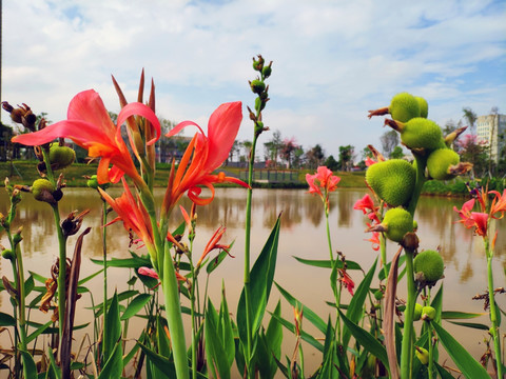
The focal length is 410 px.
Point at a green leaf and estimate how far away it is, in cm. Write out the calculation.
Location: (258, 286)
Edge pixels: (247, 359), (278, 217)
Size in the image = √((278 - 247)² + (359 - 217)²) = 145 px
Actual size ≈ 15.4 cm
Distance = focal length · actual size / size in the image = 410 · 15.4 / 145 = 43.5 cm
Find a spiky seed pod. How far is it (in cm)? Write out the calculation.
Location: (419, 133)
Edge pixels: (385, 122), (443, 140)
Size in the image = √((443 - 385)² + (140 - 122)²) = 61 px
Actual size ≈ 3.5 cm
Distance = focal length · actual size / size in the image = 410 · 3.5 / 61 = 23.5 cm
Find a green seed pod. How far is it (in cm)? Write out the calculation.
Location: (392, 180)
Edge pixels: (367, 168), (412, 192)
Size in the image = √((412 - 367)² + (192 - 168)²) = 51 px
Actual size ≈ 3.0 cm
Distance = focal length · actual size / size in the image = 410 · 3.0 / 51 = 24.1 cm
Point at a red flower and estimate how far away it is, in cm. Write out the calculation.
Location: (96, 134)
Edge pixels: (14, 137), (154, 142)
Size in the image = √((154 - 14)² + (142 - 137)²) = 140 px
Actual size ≈ 7.6 cm
Distance = focal length · actual size / size in the image = 410 · 7.6 / 140 = 22.3 cm
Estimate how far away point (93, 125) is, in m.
0.219
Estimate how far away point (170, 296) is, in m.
0.218
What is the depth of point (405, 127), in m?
0.242
